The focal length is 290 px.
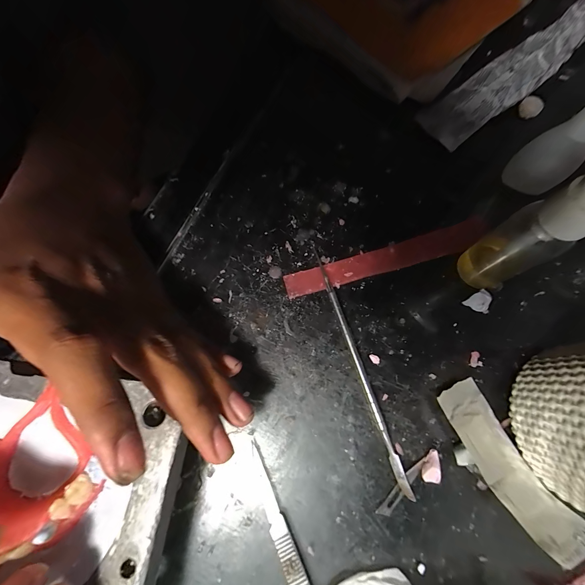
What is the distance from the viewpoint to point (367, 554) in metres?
0.153

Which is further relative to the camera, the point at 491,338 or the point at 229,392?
the point at 491,338

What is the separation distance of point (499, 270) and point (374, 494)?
14.9 centimetres

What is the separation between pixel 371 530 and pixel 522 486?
0.277ft

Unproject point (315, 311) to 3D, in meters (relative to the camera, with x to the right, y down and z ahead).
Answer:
(0.016, 0.012, 0.189)

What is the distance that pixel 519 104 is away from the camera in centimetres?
21.1

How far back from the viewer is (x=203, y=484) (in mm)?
166

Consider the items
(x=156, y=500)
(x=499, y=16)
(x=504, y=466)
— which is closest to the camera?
(x=156, y=500)

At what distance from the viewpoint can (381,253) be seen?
0.194 m

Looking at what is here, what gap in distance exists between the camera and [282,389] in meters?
0.178

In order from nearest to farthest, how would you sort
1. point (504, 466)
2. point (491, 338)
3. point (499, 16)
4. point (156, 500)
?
point (156, 500) < point (504, 466) < point (491, 338) < point (499, 16)

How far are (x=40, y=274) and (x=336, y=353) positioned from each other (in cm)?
15.4

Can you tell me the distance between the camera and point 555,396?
132mm

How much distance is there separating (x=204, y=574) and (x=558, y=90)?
427 mm

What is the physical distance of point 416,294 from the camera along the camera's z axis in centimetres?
18.7

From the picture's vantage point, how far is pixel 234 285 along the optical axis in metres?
0.197

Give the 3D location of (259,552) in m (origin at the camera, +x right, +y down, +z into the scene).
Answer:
(-0.017, 0.141, 0.157)

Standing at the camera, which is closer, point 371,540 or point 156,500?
point 156,500

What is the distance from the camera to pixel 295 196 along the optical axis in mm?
214

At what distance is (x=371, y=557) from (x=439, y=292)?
0.156 metres

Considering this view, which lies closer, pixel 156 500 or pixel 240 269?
pixel 156 500

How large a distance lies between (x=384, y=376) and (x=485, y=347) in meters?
0.069

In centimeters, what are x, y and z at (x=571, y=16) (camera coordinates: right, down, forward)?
(21.2, -21.0, 20.7)
